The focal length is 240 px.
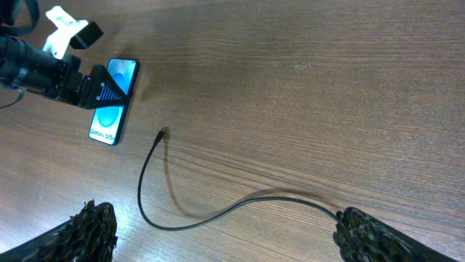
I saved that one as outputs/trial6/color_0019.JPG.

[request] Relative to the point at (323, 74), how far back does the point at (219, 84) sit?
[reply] Approximately 5.8cm.
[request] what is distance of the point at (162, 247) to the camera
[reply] It's about 35.1cm away.
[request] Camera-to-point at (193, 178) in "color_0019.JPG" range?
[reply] It's about 34.9cm away.
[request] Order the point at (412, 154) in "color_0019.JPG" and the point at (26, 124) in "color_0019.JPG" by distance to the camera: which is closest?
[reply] That would be the point at (412, 154) in "color_0019.JPG".
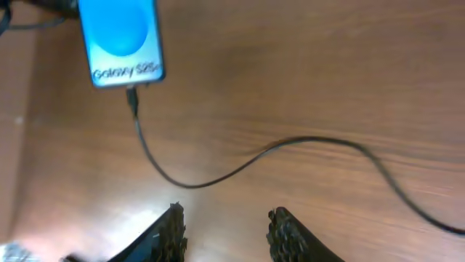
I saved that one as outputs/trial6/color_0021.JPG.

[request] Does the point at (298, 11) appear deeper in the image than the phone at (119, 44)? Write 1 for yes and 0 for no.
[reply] 1
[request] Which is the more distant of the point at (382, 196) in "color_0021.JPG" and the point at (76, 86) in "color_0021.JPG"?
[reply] The point at (76, 86) in "color_0021.JPG" is more distant.
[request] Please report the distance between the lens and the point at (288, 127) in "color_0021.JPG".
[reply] Depth: 34.4cm.
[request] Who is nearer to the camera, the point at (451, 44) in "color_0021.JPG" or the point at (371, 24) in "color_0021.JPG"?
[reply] The point at (451, 44) in "color_0021.JPG" is nearer the lens.
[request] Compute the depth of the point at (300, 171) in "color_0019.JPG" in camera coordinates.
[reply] The point at (300, 171) in "color_0019.JPG" sits about 29.2cm away.
